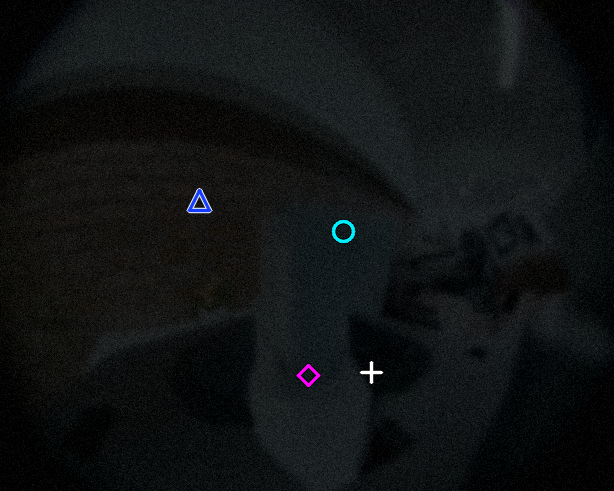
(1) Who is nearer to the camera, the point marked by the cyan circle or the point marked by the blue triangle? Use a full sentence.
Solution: Between the point marked by the cyan circle and the point marked by the blue triangle, the one more in the foreground is the point marked by the cyan circle.
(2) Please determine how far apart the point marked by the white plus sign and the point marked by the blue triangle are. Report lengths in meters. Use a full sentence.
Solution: From the point marked by the white plus sign to the point marked by the blue triangle it is 0.485 metres.
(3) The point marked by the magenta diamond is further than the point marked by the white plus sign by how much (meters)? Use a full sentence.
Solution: The point marked by the magenta diamond sits deeper in the scene than the point marked by the white plus sign, by 0.138 metres.
